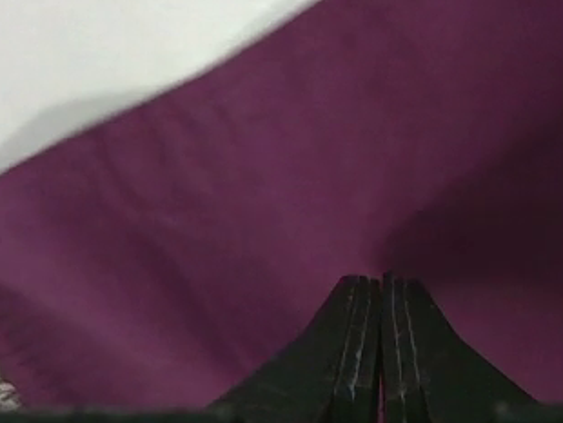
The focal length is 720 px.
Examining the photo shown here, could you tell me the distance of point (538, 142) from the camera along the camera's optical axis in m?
0.122

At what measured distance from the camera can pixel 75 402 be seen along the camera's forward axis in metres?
0.212

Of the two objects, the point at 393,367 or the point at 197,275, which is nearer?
the point at 393,367

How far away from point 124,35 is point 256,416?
0.353 feet

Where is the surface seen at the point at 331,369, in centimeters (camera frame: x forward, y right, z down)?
(9.2, 0.7, 2.0)

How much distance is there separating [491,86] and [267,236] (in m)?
0.061

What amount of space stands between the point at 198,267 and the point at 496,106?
0.268 feet

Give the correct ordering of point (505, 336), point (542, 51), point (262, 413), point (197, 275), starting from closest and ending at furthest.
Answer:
point (262, 413) → point (542, 51) → point (505, 336) → point (197, 275)

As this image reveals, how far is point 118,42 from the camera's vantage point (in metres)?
0.162

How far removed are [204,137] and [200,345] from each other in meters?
0.054

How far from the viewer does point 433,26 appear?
12.5 cm

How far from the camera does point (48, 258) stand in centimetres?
19.6

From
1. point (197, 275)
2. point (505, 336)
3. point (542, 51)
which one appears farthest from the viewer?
point (197, 275)

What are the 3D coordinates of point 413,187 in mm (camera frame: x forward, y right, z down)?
(137, 26, -5)

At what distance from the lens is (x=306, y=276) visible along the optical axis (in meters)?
0.159

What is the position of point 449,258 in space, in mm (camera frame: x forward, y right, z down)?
(140, 34, 9)

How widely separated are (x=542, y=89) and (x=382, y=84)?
3.0cm

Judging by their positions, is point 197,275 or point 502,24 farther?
point 197,275

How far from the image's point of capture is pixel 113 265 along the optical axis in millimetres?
185

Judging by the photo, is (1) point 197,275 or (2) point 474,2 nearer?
(2) point 474,2

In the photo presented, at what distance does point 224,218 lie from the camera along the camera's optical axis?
0.164 metres

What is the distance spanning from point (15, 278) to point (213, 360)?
0.209 feet

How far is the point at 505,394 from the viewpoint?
81 mm
